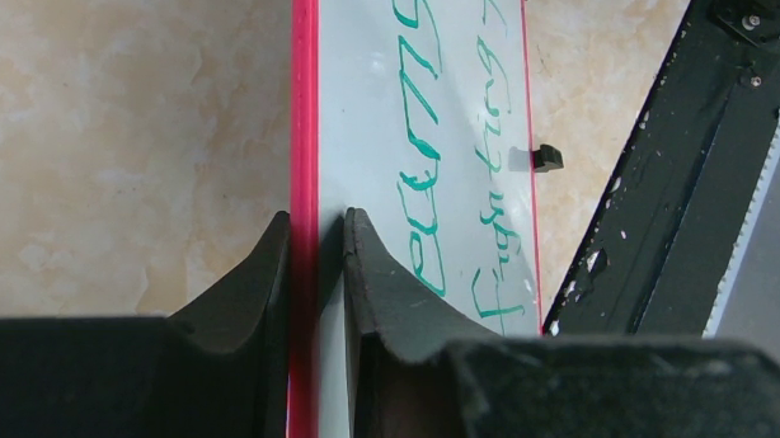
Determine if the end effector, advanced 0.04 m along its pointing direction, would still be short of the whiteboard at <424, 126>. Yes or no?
yes

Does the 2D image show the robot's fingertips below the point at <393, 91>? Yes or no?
Yes.

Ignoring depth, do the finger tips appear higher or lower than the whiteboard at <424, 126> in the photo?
The finger tips are lower in the photo.

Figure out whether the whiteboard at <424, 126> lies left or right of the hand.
The answer is right.

